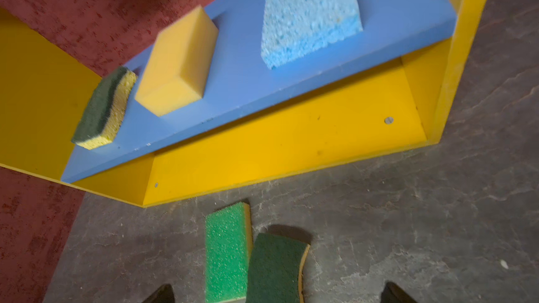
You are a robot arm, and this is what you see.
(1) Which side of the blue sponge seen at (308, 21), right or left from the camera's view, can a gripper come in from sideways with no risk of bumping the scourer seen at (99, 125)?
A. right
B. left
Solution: A.
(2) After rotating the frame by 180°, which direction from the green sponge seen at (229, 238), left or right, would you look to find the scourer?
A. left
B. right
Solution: B.
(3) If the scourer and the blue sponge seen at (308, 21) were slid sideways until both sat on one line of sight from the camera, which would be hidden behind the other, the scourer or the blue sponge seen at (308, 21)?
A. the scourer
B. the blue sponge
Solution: A.
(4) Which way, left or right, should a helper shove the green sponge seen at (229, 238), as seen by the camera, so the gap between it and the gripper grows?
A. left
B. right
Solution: A.
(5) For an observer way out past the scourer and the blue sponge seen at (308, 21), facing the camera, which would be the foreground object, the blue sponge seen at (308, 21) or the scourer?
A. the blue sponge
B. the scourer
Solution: B.
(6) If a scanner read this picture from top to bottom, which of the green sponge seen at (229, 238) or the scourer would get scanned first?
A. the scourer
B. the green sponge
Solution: A.
